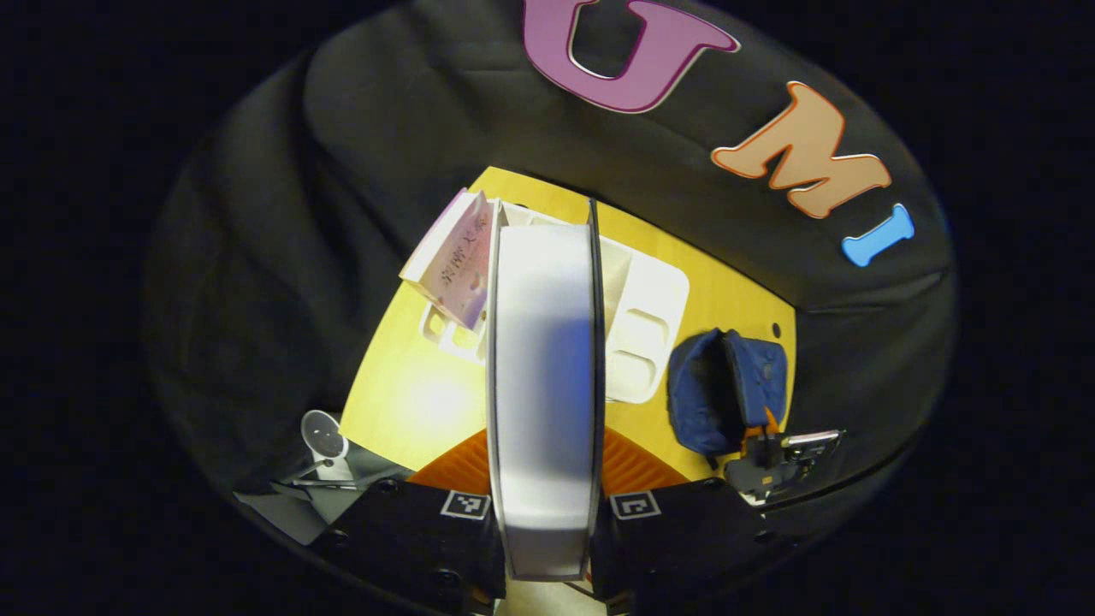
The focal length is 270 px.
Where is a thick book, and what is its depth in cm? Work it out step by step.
Location: (545, 368)
Edge pixels: (488, 392), (605, 392)
Apparent size = 605 - 488 = 117 px
Real size ≈ 4.2 cm
Distance = focal length * real size / apparent size = 270 * 4.2 / 117 = 9.7 cm
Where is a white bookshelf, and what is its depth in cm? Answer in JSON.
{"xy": [650, 325], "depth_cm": 38.1}
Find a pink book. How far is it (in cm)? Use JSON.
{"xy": [458, 257], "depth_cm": 31.0}
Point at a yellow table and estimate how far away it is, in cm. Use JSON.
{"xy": [411, 402], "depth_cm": 41.3}
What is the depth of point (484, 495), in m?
0.071
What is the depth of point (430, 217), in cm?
67.9
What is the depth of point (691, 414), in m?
0.488
